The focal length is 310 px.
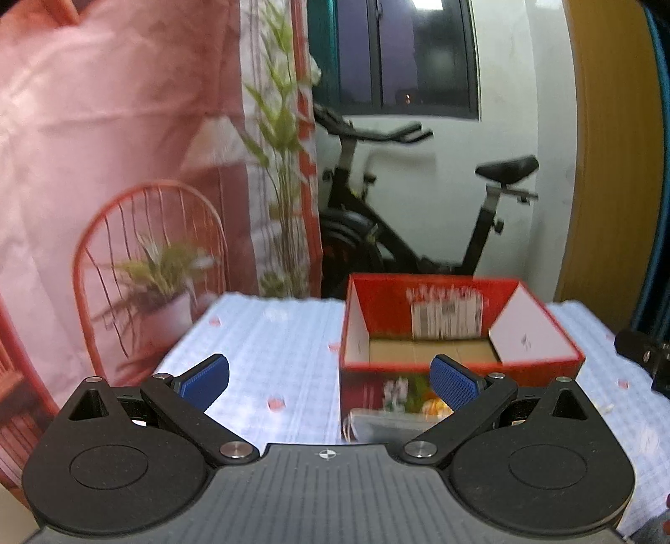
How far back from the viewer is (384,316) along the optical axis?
537 mm

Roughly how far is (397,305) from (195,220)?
1.528ft

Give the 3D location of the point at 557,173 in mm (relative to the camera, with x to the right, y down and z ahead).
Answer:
(855, -411, 885)

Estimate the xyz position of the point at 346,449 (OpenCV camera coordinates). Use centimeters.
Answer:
(0.4, 3.5, 6.0)

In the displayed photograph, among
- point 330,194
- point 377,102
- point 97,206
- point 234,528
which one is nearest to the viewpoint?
point 234,528

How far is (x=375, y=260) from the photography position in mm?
1276

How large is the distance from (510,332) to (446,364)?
42.5 centimetres

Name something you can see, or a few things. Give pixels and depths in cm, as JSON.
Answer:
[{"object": "soft grey-and-white packet", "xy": [385, 426], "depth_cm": 22.7}, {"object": "exercise bike", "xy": [382, 232], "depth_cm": 123.6}, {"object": "open red cardboard box", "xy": [447, 307], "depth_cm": 51.3}, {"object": "pink printed backdrop", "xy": [104, 146], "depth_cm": 39.9}, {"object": "checked tablecloth", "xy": [272, 355], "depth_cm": 54.0}]

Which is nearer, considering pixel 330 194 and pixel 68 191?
pixel 68 191

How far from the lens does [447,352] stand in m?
0.513

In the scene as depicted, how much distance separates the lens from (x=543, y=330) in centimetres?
37.9

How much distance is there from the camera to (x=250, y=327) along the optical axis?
62.6 centimetres

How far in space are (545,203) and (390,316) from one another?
994mm

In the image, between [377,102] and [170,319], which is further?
[377,102]

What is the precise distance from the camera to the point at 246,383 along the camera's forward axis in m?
0.472

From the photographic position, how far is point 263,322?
645 mm

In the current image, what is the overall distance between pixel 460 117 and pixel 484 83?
0.698ft

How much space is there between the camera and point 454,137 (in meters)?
1.212
